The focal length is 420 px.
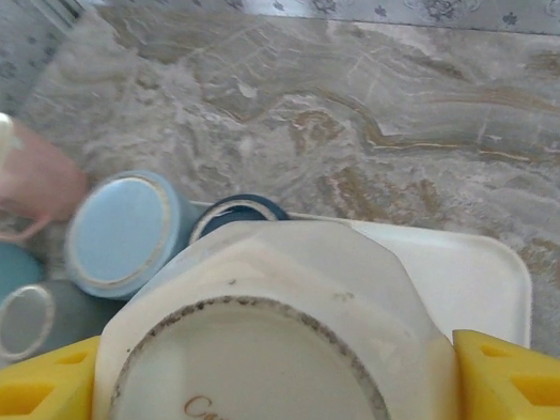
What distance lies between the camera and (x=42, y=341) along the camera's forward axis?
28.1cm

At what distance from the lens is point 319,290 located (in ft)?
0.225

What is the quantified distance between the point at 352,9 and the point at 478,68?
0.140 m

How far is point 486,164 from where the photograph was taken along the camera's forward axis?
334 millimetres

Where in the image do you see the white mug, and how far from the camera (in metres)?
(254,296), 0.067 metres

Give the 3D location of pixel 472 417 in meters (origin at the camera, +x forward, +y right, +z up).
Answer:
(0.074, 0.034, -0.037)

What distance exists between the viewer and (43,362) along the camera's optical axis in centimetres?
7.9

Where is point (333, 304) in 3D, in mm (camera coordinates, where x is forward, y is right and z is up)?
(67, 9, -15)

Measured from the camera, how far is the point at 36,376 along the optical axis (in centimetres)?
7.3

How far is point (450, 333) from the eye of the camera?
0.296 meters

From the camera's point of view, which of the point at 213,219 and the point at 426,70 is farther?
the point at 426,70

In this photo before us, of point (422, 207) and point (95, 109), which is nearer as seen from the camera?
point (422, 207)

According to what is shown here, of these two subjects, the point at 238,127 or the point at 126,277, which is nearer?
the point at 126,277

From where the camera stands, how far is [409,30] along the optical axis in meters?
0.405

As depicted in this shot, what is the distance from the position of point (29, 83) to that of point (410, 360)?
71.2 centimetres

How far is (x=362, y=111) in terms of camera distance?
0.388 m

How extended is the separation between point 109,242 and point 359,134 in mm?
232

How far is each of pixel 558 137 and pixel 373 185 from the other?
0.146 meters
